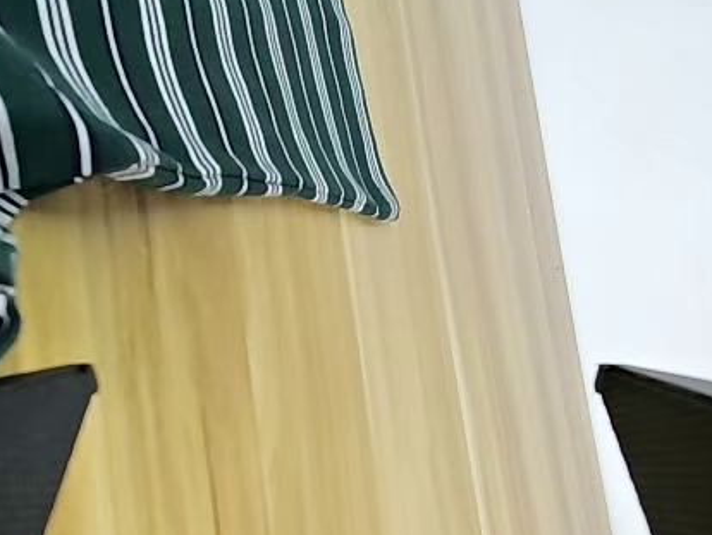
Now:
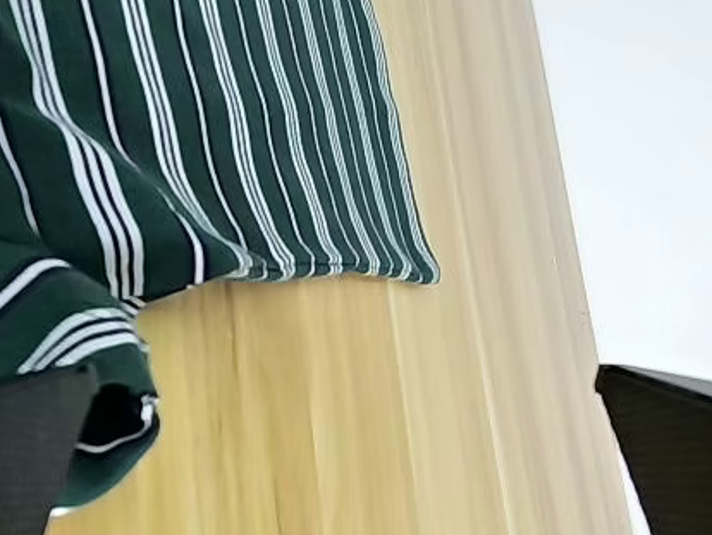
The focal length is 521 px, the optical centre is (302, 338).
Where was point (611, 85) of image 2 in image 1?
[582, 23]
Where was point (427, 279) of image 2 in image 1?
[385, 214]
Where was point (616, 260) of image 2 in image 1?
[586, 207]
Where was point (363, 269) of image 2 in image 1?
[309, 194]
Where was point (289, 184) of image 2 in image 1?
[217, 89]
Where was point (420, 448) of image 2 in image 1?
[376, 388]
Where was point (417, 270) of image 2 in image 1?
[373, 203]
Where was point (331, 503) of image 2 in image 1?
[271, 438]
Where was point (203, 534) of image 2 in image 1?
[110, 462]
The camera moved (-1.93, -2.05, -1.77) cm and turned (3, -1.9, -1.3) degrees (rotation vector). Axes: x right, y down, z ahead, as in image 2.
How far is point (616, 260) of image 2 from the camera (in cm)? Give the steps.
Same point in image 1: (586, 207)
Lens distortion: small
With the camera's turn undone = (586, 207) rotated by (-3, 1.9, 1.3) degrees = (608, 240)
Parallax in y = 240 - 260 = -20 px
Pixels from centre = 240 - 338 = -98 px
Depth = (focal length * move down - pixels from centre * move ahead) / parallax = (521 * (-2.05) - (-98) * (-1.77)) / (-20) = (-1068.05 - 173.46) / (-20) = -1241.51 / (-20) = 62.1 cm
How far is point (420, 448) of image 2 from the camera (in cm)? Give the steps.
Same point in image 1: (376, 388)
Lens distortion: small
With the camera's turn undone = (376, 388) rotated by (-3, 1.9, 1.3) degrees = (393, 418)
Parallax in y = 418 - 448 = -30 px
Pixels from centre = 418 - 338 = 80 px
Depth = (focal length * move down - pixels from centre * move ahead) / parallax = (521 * (-2.05) - 80 * (-1.77)) / (-30) = (-1068.05 - (-141.6)) / (-30) = -926.45 / (-30) = 30.9 cm
